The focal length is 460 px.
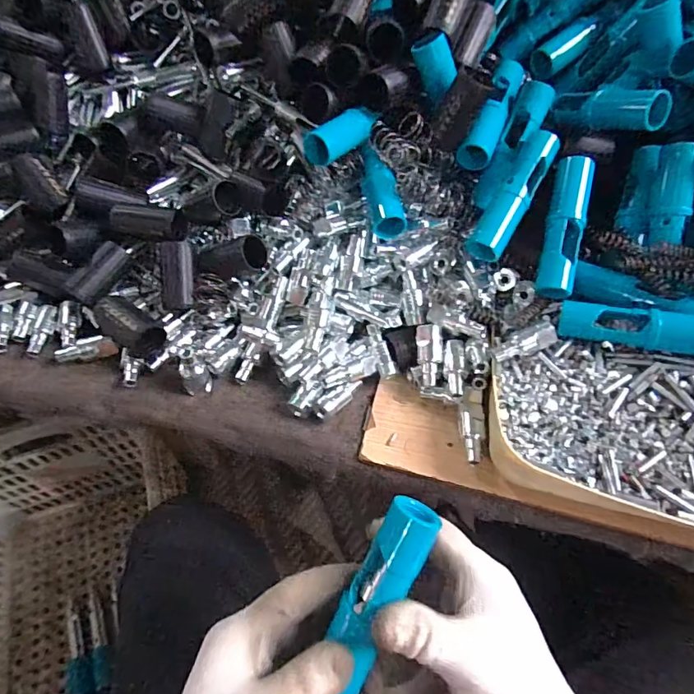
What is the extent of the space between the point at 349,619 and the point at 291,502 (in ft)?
2.535

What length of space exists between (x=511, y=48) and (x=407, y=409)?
1.367 feet

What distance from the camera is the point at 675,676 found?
45.7 centimetres

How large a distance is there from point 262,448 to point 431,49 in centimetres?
38.3

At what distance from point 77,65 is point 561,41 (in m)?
0.559

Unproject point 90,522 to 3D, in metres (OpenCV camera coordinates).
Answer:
(-0.512, 0.351, 0.925)

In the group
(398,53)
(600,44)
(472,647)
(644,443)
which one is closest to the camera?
(472,647)

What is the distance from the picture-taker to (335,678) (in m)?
0.236

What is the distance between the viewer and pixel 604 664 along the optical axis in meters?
0.467

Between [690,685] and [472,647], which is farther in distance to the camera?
[690,685]

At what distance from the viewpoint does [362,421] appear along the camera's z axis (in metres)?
0.407

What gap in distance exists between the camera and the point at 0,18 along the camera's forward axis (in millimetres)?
533

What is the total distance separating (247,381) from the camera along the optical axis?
0.419 metres

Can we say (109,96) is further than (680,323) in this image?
Yes

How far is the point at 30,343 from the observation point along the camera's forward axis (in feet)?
1.433

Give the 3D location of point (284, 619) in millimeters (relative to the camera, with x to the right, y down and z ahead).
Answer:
(-35, 151, 257)

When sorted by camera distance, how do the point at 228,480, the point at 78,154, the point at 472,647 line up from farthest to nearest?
the point at 228,480 > the point at 78,154 > the point at 472,647

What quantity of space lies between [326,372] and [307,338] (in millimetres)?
34

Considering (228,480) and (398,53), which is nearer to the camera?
(398,53)

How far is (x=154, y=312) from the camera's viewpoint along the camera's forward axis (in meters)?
0.466

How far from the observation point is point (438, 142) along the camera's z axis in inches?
16.56

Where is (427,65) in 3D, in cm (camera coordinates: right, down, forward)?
(7.3, -25.6, 41.3)

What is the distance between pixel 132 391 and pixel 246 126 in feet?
1.024
